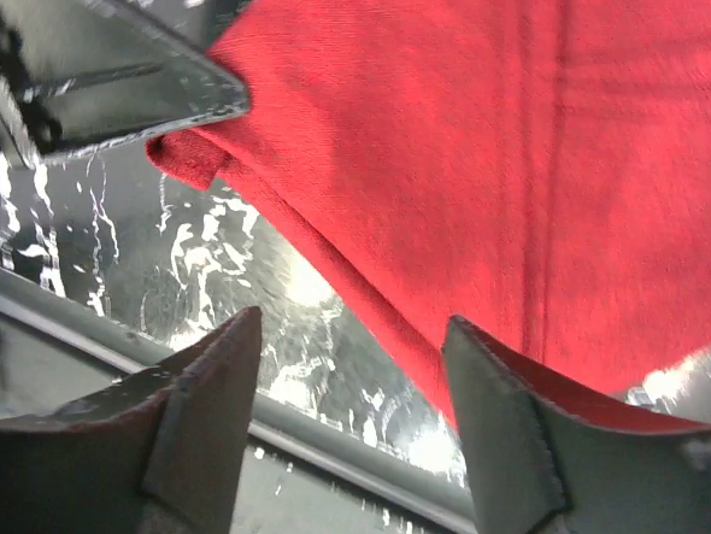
(1) How far away from the viewer does the metal rail near (325, 446) sit?
[A] 10.9 inches [B] 5.3 inches
Solution: A
(2) Please tell me the depth of the napkin near (505, 128) as seen from the camera.
[A] 6.6 inches [B] 4.0 inches
Solution: A
(3) Estimate, in the real 3D scene, the distance from the metal rail near (325, 446) to the napkin near (505, 128).
[A] 8.0 inches [B] 4.4 inches
Solution: A
(4) camera to the spot at (311, 399) longer than camera to the spot at (501, 423)?
[A] No [B] Yes
Solution: B
